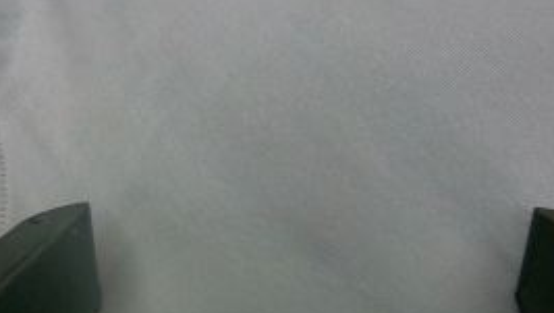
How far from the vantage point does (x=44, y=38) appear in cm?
14.7

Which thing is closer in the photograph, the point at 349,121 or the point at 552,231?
the point at 552,231

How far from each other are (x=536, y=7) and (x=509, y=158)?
60 millimetres

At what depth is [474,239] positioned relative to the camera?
0.320 feet

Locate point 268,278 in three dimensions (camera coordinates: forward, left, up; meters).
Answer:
(0.100, 0.002, -0.028)

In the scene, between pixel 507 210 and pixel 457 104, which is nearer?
pixel 507 210

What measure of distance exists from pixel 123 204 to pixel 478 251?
0.273 feet

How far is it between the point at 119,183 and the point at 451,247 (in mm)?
81

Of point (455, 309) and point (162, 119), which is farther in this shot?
point (162, 119)

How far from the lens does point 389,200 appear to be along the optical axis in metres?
0.10

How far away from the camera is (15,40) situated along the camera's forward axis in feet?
0.49

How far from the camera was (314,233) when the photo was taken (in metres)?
0.10

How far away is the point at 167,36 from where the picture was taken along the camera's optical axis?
0.469 ft

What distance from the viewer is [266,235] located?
0.357 ft

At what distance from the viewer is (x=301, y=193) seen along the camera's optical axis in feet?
0.41

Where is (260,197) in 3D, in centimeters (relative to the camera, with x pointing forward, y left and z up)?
(12.5, 0.5, -1.2)

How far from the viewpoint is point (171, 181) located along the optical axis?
0.410ft

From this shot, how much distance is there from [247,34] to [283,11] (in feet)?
0.04

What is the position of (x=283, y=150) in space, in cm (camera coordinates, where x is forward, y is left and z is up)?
(12.8, -0.2, 0.2)

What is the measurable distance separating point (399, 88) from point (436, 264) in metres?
0.06

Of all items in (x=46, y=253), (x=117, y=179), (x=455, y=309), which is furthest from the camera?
(x=117, y=179)

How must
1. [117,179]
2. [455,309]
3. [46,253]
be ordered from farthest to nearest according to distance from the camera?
[117,179]
[455,309]
[46,253]
